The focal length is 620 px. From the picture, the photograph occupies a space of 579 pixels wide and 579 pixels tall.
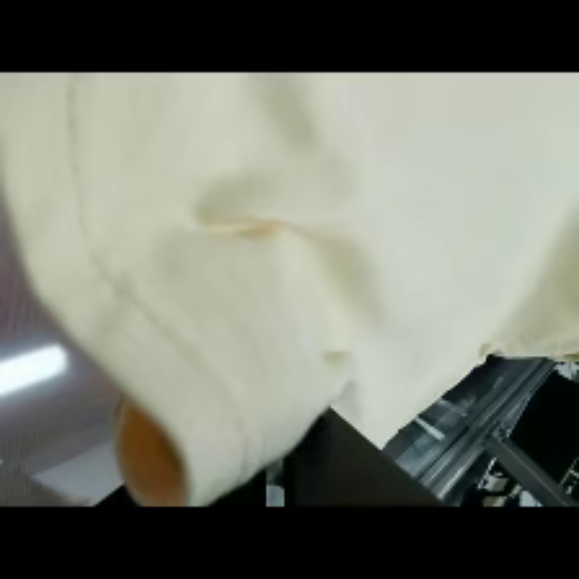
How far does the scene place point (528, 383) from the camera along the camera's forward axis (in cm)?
65.5

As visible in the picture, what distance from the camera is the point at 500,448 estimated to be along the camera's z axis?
2.032 feet

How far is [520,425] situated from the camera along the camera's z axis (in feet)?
2.312
